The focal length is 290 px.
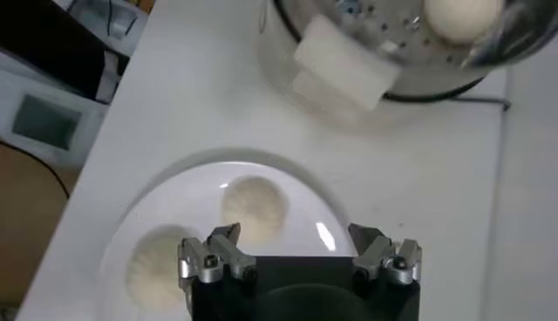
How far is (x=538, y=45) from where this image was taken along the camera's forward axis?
0.808ft

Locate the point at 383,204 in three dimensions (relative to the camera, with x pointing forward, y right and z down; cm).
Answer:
(42.7, 15.1, 6.4)

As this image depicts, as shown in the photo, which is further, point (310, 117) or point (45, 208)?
point (45, 208)

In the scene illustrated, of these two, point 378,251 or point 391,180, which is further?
point 391,180

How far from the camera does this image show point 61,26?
70.1 centimetres

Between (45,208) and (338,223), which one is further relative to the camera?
(45,208)

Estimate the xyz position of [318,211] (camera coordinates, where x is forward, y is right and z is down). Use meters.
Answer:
(0.395, 0.050, 0.069)

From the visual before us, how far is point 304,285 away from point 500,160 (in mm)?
485

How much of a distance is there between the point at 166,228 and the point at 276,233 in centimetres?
14.4

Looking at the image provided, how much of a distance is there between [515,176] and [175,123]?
1.721ft

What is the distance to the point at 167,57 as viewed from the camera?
415mm

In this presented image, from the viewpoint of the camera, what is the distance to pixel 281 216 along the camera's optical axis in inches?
15.44

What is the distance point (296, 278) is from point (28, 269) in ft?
4.119

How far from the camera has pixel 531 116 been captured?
45.3cm

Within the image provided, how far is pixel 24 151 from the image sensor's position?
0.838 metres

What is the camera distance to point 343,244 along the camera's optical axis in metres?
0.397

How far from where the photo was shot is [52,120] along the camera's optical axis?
0.839m
